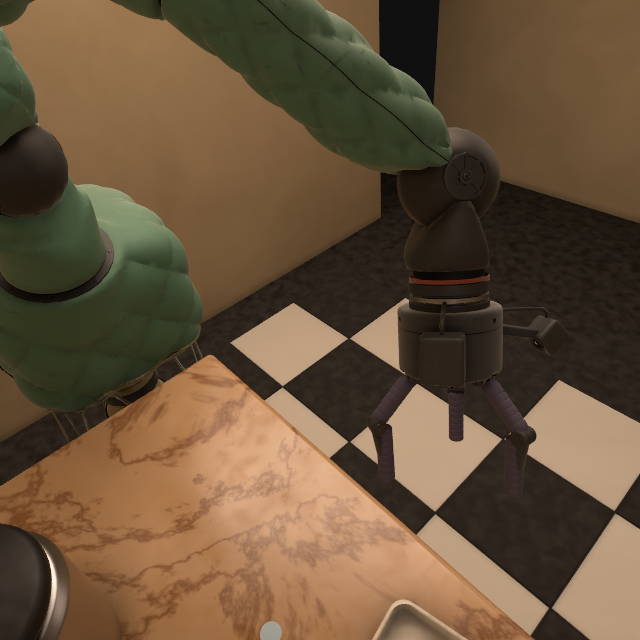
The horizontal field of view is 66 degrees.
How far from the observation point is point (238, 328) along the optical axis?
2.12 m

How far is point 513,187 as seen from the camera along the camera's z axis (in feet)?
9.27

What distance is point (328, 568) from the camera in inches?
23.17

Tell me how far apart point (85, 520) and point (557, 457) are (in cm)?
136.4

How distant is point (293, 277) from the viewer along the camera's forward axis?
2361 millimetres

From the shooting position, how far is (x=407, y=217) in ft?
8.80

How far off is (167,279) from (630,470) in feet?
4.71

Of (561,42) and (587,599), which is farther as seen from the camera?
(561,42)

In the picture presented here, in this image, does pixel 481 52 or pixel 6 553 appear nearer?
pixel 6 553

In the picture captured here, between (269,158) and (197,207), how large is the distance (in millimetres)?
371

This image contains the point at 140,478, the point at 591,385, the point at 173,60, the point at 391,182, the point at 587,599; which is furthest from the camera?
the point at 391,182

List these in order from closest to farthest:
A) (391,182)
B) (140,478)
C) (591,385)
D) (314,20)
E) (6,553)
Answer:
(314,20) → (6,553) → (140,478) → (591,385) → (391,182)

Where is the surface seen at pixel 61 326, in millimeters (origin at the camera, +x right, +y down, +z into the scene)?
(-381, 10, 728)

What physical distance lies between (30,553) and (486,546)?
3.976 feet

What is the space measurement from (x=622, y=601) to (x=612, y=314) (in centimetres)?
112.9

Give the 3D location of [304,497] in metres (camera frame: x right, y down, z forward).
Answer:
(-0.021, 0.237, 0.660)

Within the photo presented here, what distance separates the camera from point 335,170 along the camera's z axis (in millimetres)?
2308

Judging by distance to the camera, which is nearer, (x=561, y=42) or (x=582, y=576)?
(x=582, y=576)

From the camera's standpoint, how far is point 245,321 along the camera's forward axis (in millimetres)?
2149

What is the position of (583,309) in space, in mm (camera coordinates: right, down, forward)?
(1075, -43, 2017)

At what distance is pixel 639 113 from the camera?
2.21m

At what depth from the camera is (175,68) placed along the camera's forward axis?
1.60 m

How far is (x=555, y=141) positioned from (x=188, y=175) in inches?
74.44
